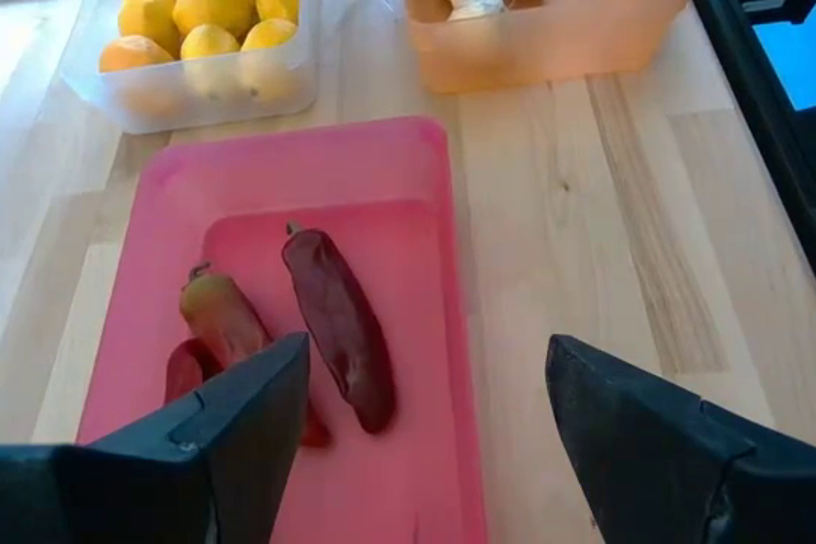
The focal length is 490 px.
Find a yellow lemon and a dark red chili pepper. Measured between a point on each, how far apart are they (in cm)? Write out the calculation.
Yellow lemon: at (138, 21), depth ≈ 40.6 cm
Dark red chili pepper: at (336, 309), depth ≈ 27.6 cm
Difference across the image ≈ 29.2 cm
Depth difference = 40.6 - 27.6 = 13.0 cm
Straight-line distance = sqrt(difference across the image^2 + depth difference^2) = sqrt(29.2^2 + 13.0^2) = 32.0 cm
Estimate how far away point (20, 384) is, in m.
0.32
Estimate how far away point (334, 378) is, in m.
0.27
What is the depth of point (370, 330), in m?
0.28
